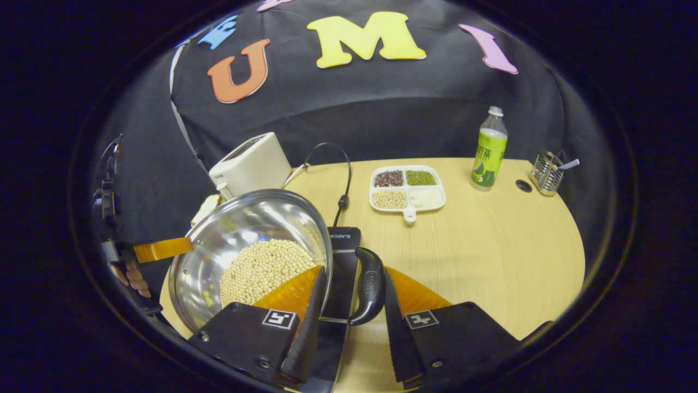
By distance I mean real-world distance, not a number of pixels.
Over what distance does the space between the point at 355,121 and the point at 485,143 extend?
415 millimetres

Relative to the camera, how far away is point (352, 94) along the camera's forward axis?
0.47 m

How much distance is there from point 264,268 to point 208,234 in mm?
123

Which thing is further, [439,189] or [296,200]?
[439,189]

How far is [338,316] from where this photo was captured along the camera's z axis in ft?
0.48

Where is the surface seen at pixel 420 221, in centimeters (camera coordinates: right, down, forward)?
(12.8, 4.2, 30.3)

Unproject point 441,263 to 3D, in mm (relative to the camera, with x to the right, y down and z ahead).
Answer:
(140, 108, 228)

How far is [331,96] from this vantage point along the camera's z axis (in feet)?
1.57

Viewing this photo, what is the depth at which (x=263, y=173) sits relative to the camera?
15.14 inches

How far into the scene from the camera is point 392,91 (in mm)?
441

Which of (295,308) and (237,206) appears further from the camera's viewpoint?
(237,206)

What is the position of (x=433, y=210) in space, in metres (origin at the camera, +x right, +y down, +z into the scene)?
(0.162, 0.021, 0.315)

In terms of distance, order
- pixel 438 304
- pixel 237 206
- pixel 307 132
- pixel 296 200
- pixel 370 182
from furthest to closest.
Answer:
pixel 307 132 → pixel 370 182 → pixel 237 206 → pixel 296 200 → pixel 438 304

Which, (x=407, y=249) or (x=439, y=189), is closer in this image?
(x=407, y=249)

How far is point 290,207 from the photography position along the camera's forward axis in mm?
211

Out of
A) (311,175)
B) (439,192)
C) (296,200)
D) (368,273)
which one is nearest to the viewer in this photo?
(368,273)

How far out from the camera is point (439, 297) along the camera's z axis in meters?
0.08

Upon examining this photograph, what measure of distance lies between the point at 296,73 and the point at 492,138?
0.60 meters

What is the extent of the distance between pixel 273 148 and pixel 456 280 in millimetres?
526

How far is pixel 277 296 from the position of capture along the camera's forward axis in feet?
0.29

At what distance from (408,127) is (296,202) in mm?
499

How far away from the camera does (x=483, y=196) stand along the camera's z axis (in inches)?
12.15

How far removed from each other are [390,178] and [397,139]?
250 mm
